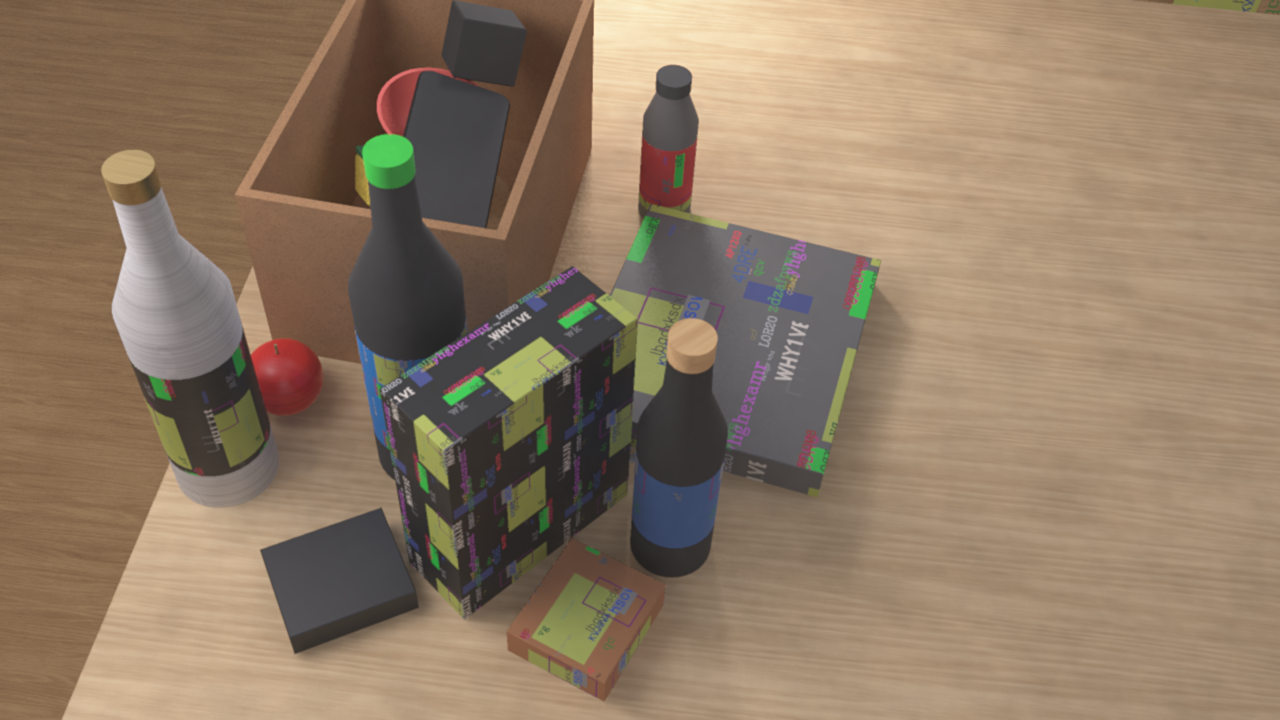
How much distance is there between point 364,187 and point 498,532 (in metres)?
0.336

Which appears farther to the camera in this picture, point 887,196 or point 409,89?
point 887,196

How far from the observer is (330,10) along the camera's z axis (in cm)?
253.4

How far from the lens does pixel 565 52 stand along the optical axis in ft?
3.546

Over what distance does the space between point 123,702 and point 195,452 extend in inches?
6.80

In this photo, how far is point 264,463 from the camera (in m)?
0.983

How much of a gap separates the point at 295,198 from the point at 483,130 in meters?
0.175

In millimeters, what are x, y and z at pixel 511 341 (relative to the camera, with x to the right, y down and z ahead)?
(-81, -12, 838)

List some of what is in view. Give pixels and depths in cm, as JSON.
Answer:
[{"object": "block", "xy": [483, 43], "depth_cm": 108.0}, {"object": "bottle", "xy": [679, 458], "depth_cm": 85.6}]

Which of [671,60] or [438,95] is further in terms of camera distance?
[671,60]

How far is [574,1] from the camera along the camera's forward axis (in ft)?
3.707

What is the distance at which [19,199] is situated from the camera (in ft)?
7.126

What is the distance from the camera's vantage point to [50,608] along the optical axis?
1699 millimetres

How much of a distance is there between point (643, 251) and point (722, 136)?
0.207 m

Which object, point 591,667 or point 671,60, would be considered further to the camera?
point 671,60

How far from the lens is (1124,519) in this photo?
1.014 m

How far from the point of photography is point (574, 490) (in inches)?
36.95

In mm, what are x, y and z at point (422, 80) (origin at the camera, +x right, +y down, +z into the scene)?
(-174, -224, 1068)
